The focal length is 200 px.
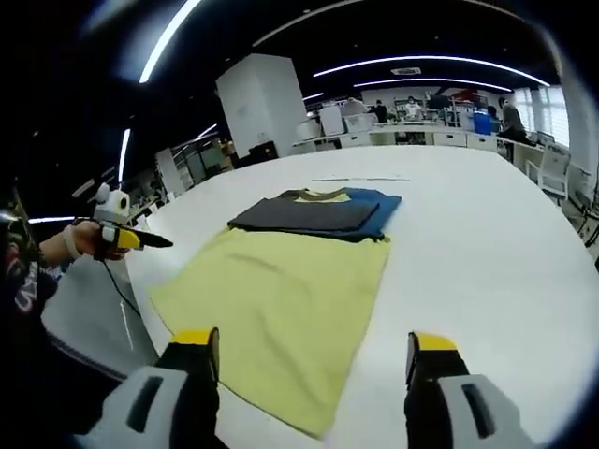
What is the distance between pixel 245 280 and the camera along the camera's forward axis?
0.26m

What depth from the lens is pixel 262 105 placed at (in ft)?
7.62

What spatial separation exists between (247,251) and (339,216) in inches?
6.43

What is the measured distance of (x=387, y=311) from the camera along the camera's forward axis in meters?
0.16

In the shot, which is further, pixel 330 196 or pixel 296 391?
pixel 330 196

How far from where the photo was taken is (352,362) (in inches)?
5.18

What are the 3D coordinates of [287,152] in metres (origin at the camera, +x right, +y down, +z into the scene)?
(-0.334, -1.315, 2.776)

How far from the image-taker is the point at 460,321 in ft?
0.41

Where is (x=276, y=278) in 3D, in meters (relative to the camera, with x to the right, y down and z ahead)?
(-0.042, 0.049, 0.243)

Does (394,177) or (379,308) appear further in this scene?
(394,177)

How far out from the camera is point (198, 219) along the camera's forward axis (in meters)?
0.59

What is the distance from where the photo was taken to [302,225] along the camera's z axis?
0.33 m

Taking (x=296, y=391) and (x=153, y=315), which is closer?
(x=296, y=391)

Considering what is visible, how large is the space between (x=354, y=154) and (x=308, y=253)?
29.21 inches

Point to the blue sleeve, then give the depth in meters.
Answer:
(379,208), 0.324 meters

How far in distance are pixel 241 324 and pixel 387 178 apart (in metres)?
0.47

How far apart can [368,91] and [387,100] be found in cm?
68.7

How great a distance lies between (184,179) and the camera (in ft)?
16.75
